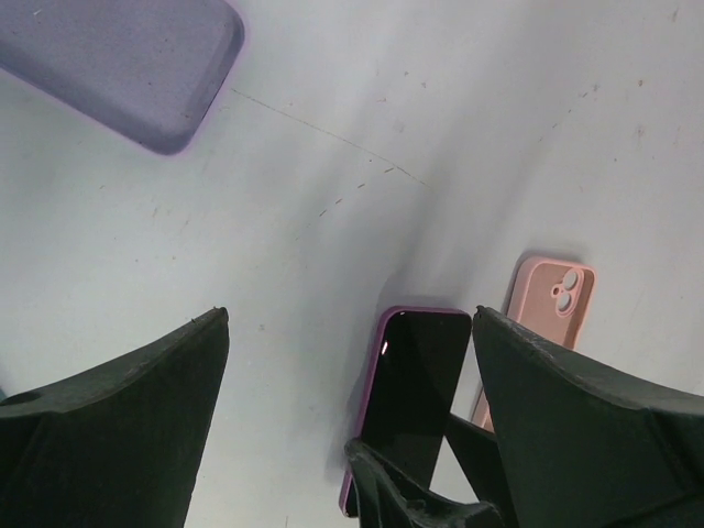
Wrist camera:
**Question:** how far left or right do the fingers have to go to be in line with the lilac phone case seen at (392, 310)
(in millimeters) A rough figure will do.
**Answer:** right 25

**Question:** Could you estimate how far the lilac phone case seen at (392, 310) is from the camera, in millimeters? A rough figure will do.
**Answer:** 266

